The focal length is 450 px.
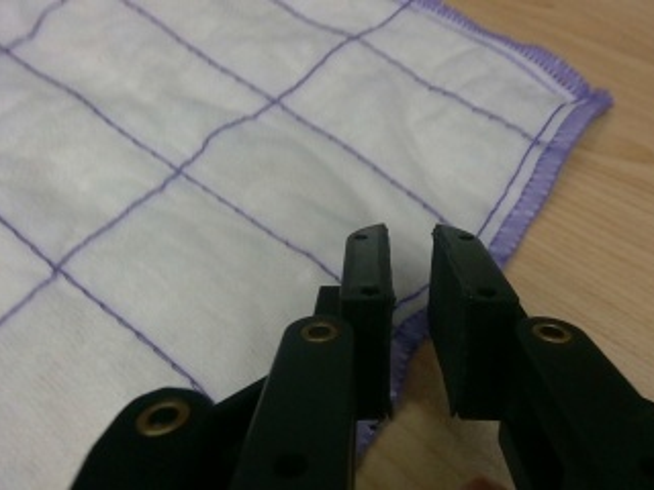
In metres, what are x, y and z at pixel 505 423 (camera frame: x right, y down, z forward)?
(0.031, 0.031, 0.074)

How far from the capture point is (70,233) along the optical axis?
0.142 m

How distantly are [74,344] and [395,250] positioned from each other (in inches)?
3.65

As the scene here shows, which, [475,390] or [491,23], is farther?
[491,23]

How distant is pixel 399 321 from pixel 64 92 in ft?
0.500

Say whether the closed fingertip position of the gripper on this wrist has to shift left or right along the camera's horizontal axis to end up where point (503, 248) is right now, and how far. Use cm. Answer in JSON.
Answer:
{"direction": "right", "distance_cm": 3.6}

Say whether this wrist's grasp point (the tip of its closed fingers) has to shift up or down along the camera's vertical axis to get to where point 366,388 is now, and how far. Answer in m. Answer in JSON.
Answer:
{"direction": "down", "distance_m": 0.019}

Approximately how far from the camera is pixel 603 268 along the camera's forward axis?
0.427 feet

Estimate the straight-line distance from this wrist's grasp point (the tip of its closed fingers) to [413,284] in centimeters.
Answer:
1.9

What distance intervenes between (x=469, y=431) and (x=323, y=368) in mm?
66

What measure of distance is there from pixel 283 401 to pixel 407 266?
82mm

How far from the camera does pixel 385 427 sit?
0.366 ft

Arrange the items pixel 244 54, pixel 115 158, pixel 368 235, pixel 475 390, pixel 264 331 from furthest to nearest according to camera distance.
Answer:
pixel 244 54
pixel 115 158
pixel 264 331
pixel 368 235
pixel 475 390

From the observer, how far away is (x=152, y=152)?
15.7 centimetres

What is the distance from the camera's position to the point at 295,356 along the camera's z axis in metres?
0.066

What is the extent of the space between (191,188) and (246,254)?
0.103 ft

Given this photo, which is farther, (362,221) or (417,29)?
(417,29)

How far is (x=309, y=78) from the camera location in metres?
0.175

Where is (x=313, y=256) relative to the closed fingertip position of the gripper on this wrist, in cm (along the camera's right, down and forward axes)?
(-2.2, -0.3, 2.4)

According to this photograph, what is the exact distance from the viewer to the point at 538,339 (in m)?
0.066

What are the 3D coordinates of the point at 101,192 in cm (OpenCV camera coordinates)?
(-7.2, -1.7, 15.0)

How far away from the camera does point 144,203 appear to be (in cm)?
14.6

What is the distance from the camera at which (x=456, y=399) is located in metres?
0.078

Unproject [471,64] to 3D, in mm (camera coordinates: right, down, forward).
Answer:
(59, -74, 176)

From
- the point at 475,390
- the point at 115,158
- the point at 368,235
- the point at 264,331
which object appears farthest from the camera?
the point at 115,158

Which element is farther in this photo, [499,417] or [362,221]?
[362,221]

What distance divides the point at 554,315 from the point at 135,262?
124 mm
